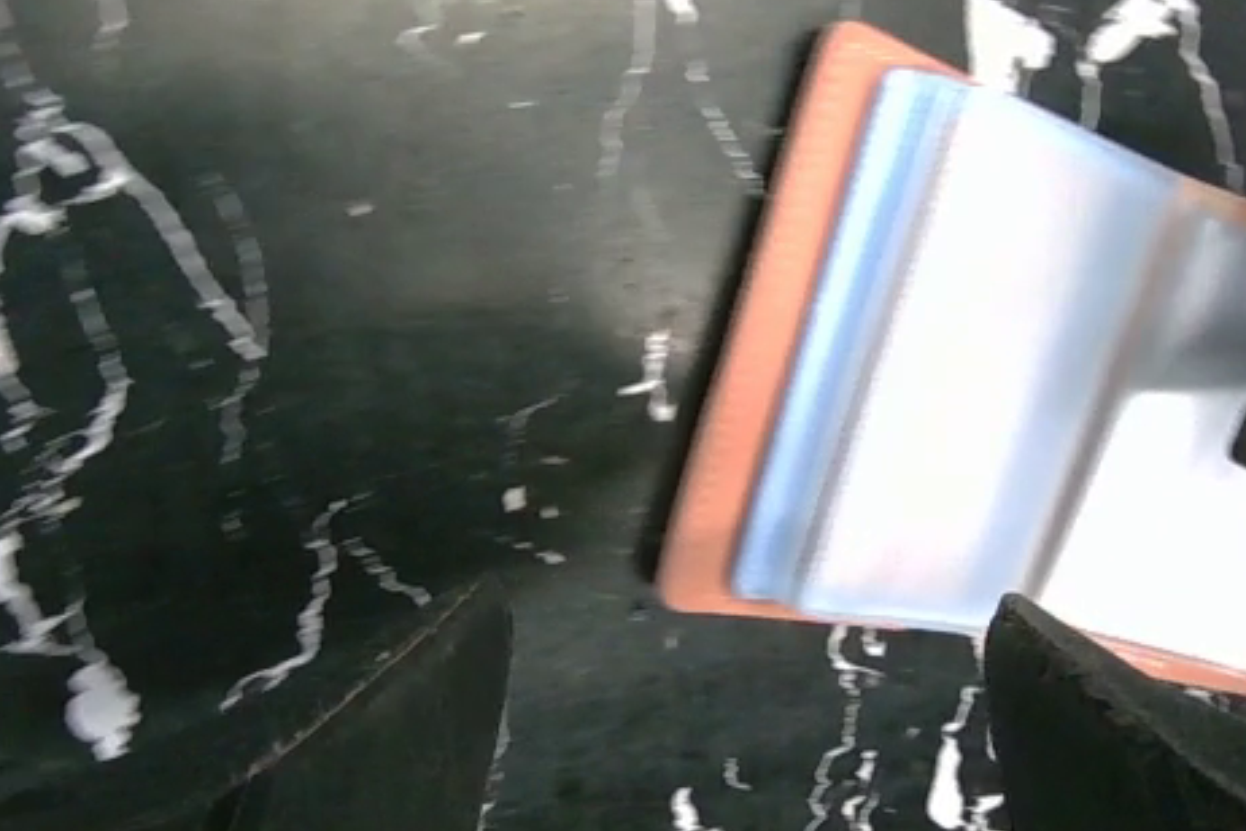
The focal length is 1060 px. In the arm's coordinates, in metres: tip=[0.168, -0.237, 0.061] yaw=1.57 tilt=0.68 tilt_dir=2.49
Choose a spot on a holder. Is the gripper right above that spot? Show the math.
Holder: pixel (1015, 411)
Where the gripper would land: (629, 508)
Error right in the picture ≈ 0.072 m
Error up in the picture ≈ 0.013 m
Picture right, in the arm's axes = (cos(yaw), sin(yaw)) = (cos(1.57), sin(1.57)) = (0.001, 1.000)
Picture up, in the arm's axes = (-sin(yaw), cos(yaw)) = (-1.000, 0.001)
Move = error right * picture right + error up * picture up = 0.072 * (0.001, 1.000) + 0.013 * (-1.000, 0.001) = (-0.013, 0.072) m
New position = tip + move = (0.168, -0.237) + (-0.013, 0.072) = (0.155, -0.165) m
Distance to move = sqrt((-0.013)^2 + 0.072^2) = 0.073 m
Lined up (within 0.02 m)? 0.073 >= 0.02, so no
